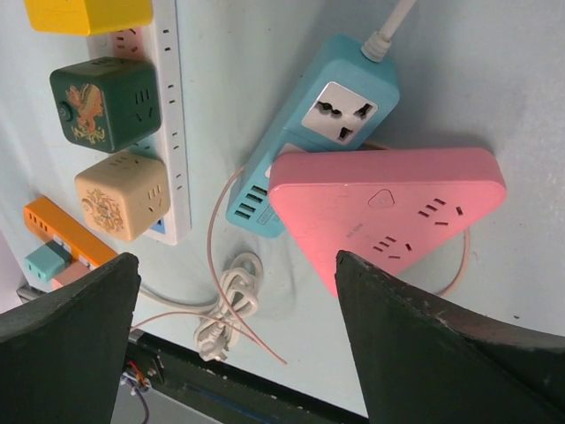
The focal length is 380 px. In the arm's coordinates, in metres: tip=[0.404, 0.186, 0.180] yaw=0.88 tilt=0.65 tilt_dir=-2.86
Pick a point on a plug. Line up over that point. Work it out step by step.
Plug: pixel (342, 101)
Where the gripper would land: (336, 160)
Gap right in the picture ≈ -0.002 m
Gap up in the picture ≈ 0.035 m
Picture right, in the arm's axes = (cos(yaw), sin(yaw)) = (cos(0.88), sin(0.88)) = (0.637, 0.771)
Picture up, in the arm's axes = (-sin(yaw), cos(yaw)) = (-0.771, 0.637)
Move = gap right × picture right + gap up × picture up = -0.002 × (0.637, 0.771) + 0.035 × (-0.771, 0.637) = (-0.028, 0.021) m
New position = tip + move = (0.404, 0.186) + (-0.028, 0.021) = (0.376, 0.207) m
Distance to move = √((-0.028)² + 0.021²) = 0.035 m
Lined up already (within 0.02 m)? 0.035 ≥ 0.02, so no
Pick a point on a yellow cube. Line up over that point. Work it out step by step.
Yellow cube: pixel (121, 185)
Where the gripper would land: (336, 160)
Gap right in the picture ≈ -0.160 m
Gap up in the picture ≈ -0.044 m
Picture right, in the arm's axes = (cos(yaw), sin(yaw)) = (cos(0.88), sin(0.88)) = (0.637, 0.771)
Picture up, in the arm's axes = (-sin(yaw), cos(yaw)) = (-0.771, 0.637)
Move = gap right × picture right + gap up × picture up = -0.160 × (0.637, 0.771) + (-0.044) × (-0.771, 0.637) = (-0.068, -0.151) m
New position = tip + move = (0.404, 0.186) + (-0.068, -0.151) = (0.336, 0.035) m
Distance to move = √((-0.068)² + (-0.151)²) = 0.166 m
Lined up already (within 0.02 m)? 0.166 ≥ 0.02, so no
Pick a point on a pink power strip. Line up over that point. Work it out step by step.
Pink power strip: pixel (379, 203)
Where the gripper would land: (336, 160)
Gap right in the picture ≈ 0.031 m
Gap up in the picture ≈ -0.021 m
Picture right, in the arm's axes = (cos(yaw), sin(yaw)) = (cos(0.88), sin(0.88)) = (0.637, 0.771)
Picture up, in the arm's axes = (-sin(yaw), cos(yaw)) = (-0.771, 0.637)
Move = gap right × picture right + gap up × picture up = 0.031 × (0.637, 0.771) + (-0.021) × (-0.771, 0.637) = (0.036, 0.011) m
New position = tip + move = (0.404, 0.186) + (0.036, 0.011) = (0.440, 0.197) m
Distance to move = √(0.036² + 0.011²) = 0.038 m
Lined up already (within 0.02 m)? 0.038 ≥ 0.02, so no
